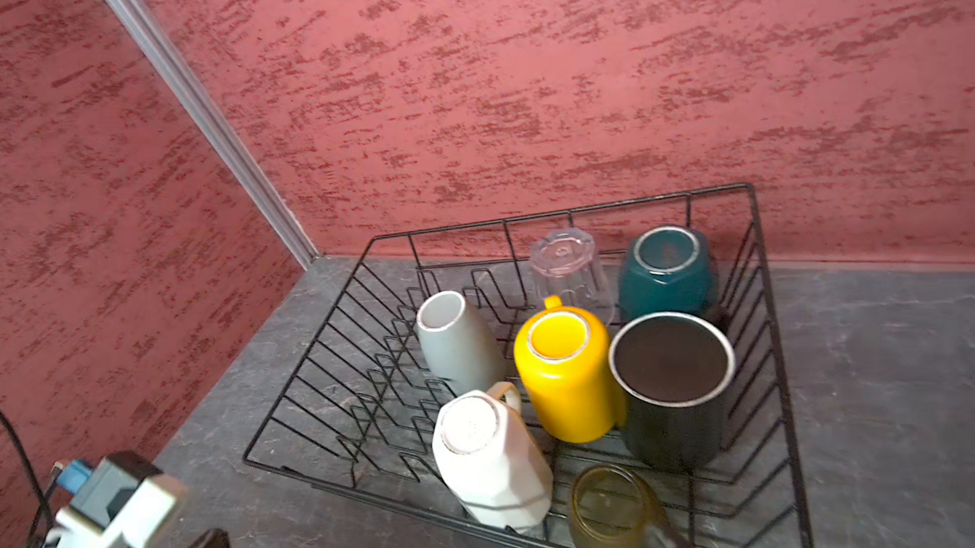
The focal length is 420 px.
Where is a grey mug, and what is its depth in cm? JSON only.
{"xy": [460, 347], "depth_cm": 41.8}
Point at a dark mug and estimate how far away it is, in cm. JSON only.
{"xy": [672, 360], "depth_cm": 30.4}
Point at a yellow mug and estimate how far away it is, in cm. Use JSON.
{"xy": [560, 350], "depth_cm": 34.5}
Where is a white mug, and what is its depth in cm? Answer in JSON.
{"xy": [494, 467], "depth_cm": 30.4}
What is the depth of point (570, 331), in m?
0.354
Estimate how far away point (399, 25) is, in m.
0.483
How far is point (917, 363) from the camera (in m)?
0.348
